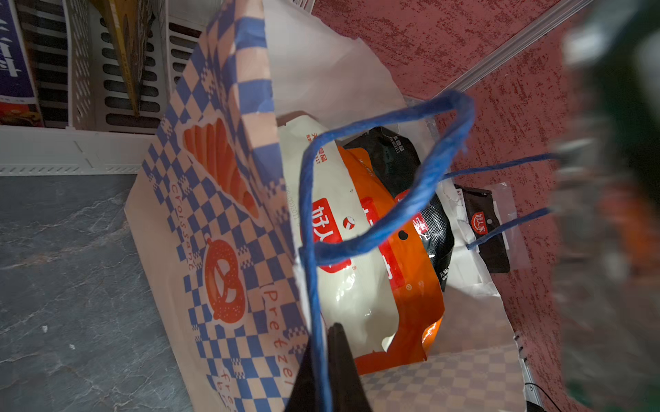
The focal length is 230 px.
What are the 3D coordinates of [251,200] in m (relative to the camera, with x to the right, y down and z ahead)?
(-0.031, -0.002, 0.095)

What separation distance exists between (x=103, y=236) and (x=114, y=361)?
12.7 cm

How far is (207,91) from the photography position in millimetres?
100

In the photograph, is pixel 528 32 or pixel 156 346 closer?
pixel 156 346

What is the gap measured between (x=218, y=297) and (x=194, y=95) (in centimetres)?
10.5

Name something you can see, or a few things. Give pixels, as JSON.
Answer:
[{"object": "blue cord handle", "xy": [385, 229]}]

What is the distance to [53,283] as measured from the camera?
0.776 feet

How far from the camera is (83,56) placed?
10.44 inches

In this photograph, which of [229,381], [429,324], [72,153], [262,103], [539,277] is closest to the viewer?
[262,103]

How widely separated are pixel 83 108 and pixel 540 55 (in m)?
0.93

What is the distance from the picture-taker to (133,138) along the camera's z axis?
0.762ft

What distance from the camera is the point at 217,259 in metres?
0.13

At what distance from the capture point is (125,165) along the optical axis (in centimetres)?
27.4

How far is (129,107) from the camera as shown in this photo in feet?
1.02

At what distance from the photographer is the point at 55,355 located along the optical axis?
22.5cm

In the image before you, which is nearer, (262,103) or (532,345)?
(262,103)

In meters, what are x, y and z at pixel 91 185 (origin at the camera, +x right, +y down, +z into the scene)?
(-0.277, -0.020, 0.272)

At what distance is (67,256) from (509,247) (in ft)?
2.19
